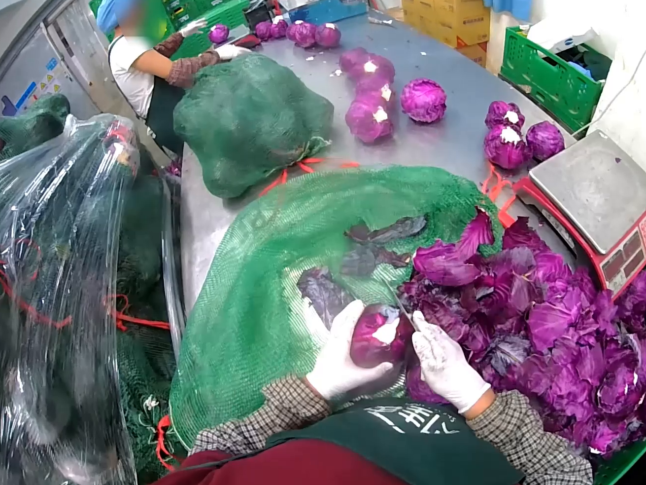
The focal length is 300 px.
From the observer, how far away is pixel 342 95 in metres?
0.933

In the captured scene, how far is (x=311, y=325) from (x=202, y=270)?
0.316 meters

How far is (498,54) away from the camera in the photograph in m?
1.625

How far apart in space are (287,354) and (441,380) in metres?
0.264

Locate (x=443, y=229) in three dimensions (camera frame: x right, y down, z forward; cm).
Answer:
(23.2, -2.5, 55.1)

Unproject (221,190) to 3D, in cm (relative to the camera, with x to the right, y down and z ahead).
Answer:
(-27.0, -13.2, 75.7)

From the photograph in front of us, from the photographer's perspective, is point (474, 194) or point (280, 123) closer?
point (474, 194)

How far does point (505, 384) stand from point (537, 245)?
0.267 metres

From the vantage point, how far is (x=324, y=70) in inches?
41.66

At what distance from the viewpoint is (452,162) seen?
26.52 inches

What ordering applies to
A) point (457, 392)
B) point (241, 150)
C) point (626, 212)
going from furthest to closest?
point (241, 150), point (626, 212), point (457, 392)

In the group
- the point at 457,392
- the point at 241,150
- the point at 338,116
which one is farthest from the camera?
the point at 338,116

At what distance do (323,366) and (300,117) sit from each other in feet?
1.937

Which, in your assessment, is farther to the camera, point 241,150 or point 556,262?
point 241,150

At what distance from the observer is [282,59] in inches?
49.13

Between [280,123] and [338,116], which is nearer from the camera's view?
[280,123]

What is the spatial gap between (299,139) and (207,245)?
1.195 ft

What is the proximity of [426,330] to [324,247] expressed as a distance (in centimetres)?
27.5

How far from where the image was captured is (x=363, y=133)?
2.333ft

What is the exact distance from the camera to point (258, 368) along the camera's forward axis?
46.7cm

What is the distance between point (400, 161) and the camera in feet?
2.322

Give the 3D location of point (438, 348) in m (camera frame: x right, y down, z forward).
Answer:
(0.144, 0.139, 0.352)

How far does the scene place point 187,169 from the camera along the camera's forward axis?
980mm
